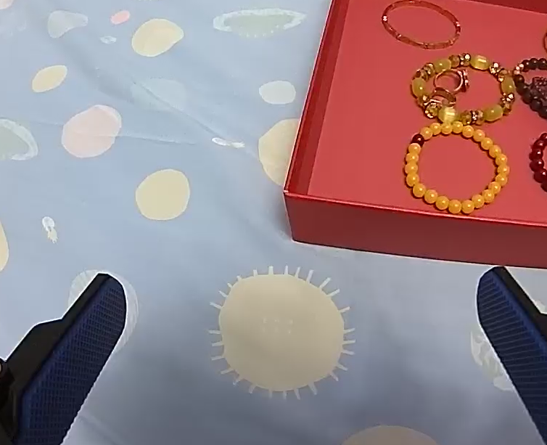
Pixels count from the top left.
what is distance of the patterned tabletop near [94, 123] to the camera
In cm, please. 29.0 centimeters
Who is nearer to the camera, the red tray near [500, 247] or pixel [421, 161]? the red tray near [500, 247]
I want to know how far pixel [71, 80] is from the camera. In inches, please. 12.4 inches
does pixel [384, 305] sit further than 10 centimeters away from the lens yes
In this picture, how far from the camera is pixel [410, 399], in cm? 19.1 centimeters
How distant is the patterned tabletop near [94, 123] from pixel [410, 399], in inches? 10.2 inches
